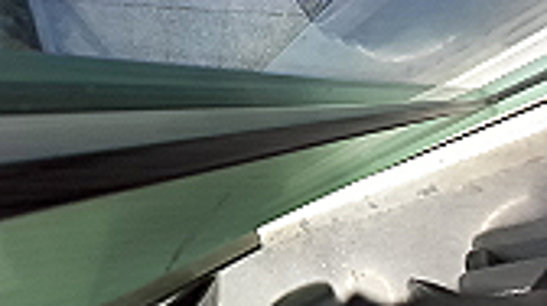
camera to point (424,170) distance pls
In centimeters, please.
About 92.5 centimeters.
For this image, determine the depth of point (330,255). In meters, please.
Roughly 1.217 meters.
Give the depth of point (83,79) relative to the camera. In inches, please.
It's about 5.6 inches away.
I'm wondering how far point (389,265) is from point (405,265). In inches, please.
Straight line: 2.3 inches.
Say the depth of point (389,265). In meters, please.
Maybe 1.053 meters.
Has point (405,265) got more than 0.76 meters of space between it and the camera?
yes
